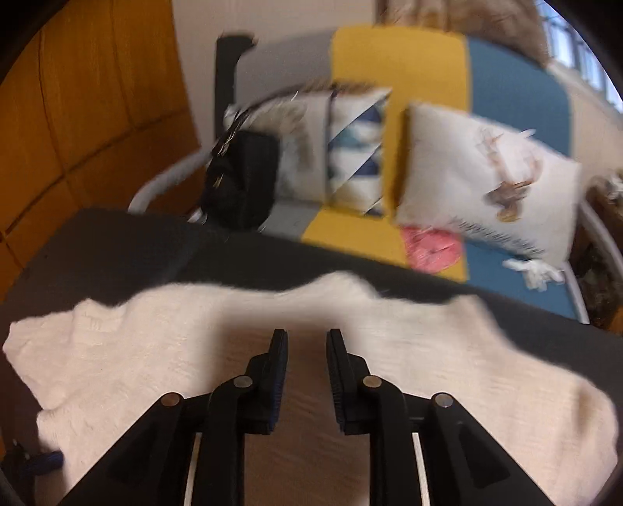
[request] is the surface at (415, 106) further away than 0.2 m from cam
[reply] Yes.
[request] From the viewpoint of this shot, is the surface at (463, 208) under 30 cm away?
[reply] No.
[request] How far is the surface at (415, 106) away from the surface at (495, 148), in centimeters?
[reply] 22.9 cm.
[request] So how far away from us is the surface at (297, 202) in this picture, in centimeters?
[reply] 70.8 cm.
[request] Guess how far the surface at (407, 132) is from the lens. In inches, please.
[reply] 20.8 in.
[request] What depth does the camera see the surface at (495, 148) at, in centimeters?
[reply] 38.5 cm.
